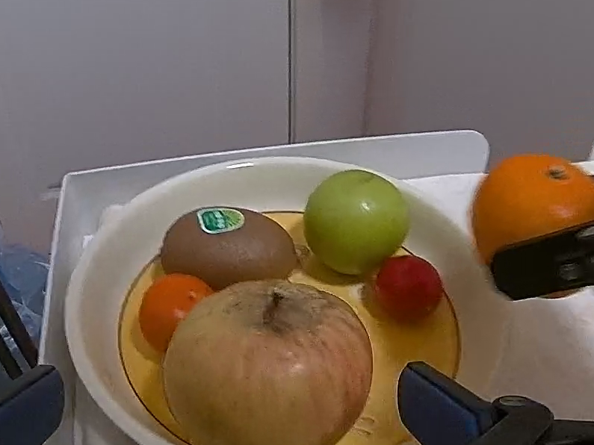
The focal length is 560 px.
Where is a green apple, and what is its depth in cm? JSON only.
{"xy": [356, 216], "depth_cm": 25.5}
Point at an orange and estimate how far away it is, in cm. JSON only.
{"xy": [165, 305], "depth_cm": 23.0}
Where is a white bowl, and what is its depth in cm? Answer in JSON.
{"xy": [128, 240], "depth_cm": 27.8}
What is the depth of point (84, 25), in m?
1.067
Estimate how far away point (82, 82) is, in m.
1.147
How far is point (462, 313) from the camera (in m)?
0.252
